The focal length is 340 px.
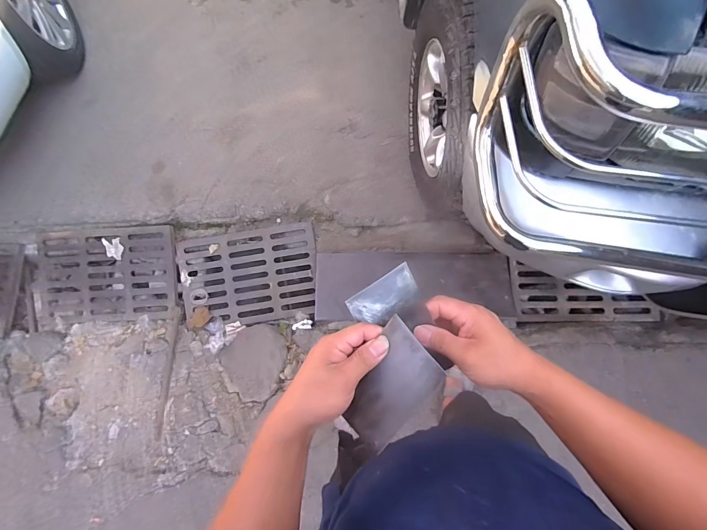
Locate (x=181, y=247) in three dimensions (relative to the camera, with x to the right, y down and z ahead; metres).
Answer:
(-0.781, -0.080, 1.550)

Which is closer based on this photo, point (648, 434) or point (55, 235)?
point (648, 434)

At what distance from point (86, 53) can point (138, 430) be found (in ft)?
5.92

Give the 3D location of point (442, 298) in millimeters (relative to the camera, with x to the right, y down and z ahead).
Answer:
(92, 34, 356)

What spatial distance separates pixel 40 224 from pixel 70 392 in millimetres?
778

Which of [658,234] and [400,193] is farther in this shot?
[400,193]

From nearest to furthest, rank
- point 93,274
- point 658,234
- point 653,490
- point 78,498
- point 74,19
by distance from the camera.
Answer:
point 653,490 → point 658,234 → point 78,498 → point 93,274 → point 74,19

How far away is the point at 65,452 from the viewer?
4.193ft

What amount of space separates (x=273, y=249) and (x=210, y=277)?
1.014 feet

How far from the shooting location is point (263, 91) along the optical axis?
171.8 centimetres

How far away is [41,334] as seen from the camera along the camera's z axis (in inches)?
59.68

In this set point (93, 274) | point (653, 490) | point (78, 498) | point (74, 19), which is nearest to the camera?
point (653, 490)

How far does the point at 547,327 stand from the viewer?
4.741 feet

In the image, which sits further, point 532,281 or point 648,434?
point 532,281

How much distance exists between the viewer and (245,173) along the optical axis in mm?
1608

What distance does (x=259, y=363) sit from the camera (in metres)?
1.43

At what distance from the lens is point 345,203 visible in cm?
154.7

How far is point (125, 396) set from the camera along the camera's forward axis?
4.562ft

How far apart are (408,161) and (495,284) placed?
0.68 metres

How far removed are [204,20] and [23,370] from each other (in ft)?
6.22

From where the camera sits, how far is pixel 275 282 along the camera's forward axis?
154.8 centimetres

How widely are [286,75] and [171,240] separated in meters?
1.01

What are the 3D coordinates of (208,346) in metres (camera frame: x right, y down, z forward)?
(-0.612, 0.343, 1.442)
